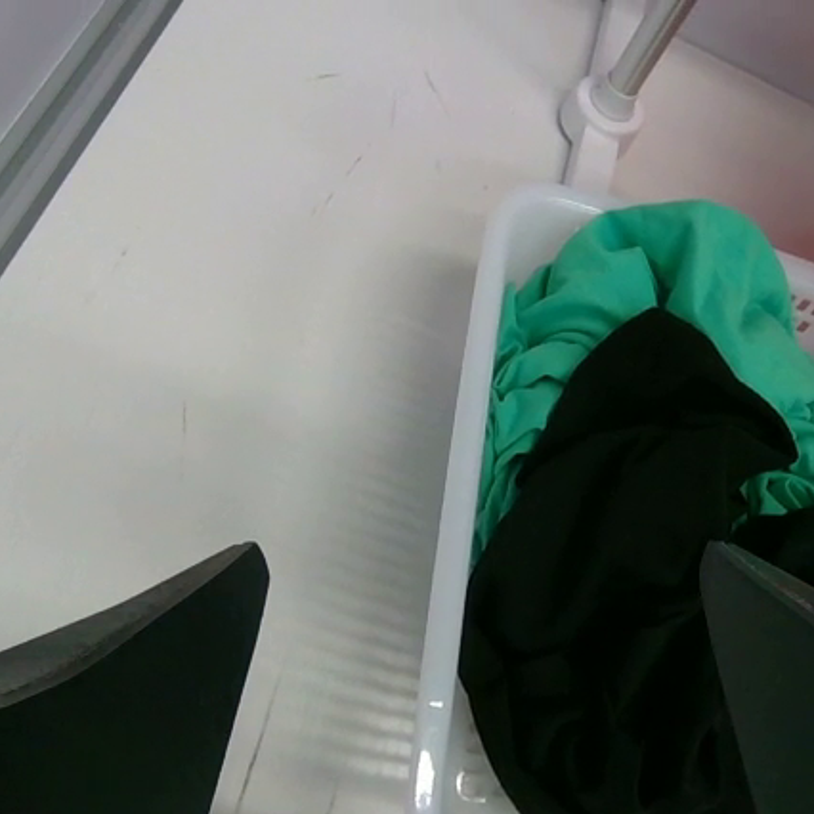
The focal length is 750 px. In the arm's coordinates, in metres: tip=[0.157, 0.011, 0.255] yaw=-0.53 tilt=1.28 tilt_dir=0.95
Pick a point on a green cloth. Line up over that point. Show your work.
Green cloth: at (696, 258)
Where the gripper would land: (346, 685)
Offset right in the picture ≈ 0.144 m
Offset up in the picture ≈ 0.194 m
Picture right, in the arm's axes = (cos(yaw), sin(yaw)) = (cos(-0.53), sin(-0.53)) = (0.863, -0.506)
Picture up, in the arm's axes = (-sin(yaw), cos(yaw)) = (0.506, 0.863)
Move = offset right · picture right + offset up · picture up = 0.144 · (0.863, -0.506) + 0.194 · (0.506, 0.863) = (0.222, 0.095) m
Target = tip + move = (0.157, 0.011) + (0.222, 0.095) = (0.379, 0.106) m
Distance to move = √(0.222² + 0.095²) = 0.241 m
Lined up before the move (within 0.02 m)? 0.241 ≥ 0.02, so no
